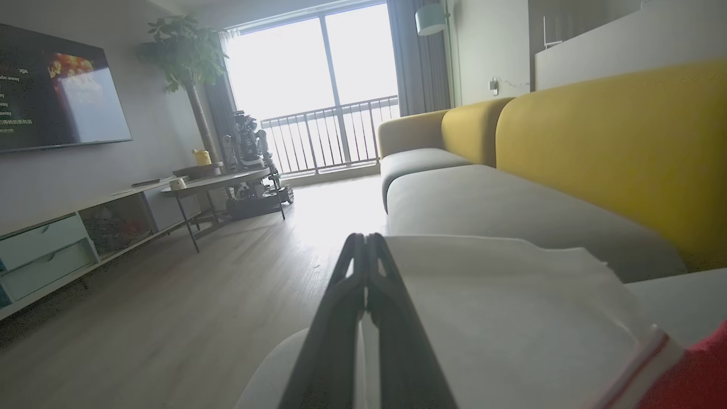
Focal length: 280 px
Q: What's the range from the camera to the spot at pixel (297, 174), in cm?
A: About 394.0 centimeters.
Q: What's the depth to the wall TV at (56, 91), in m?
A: About 1.750 meters.
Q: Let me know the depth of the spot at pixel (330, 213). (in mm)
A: About 2353 millimeters.
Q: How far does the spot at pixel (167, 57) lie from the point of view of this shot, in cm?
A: About 260.4 centimeters.
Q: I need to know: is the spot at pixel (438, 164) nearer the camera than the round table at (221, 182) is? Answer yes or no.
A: Yes.
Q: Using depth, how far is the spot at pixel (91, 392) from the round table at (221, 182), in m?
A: About 1.353 meters.
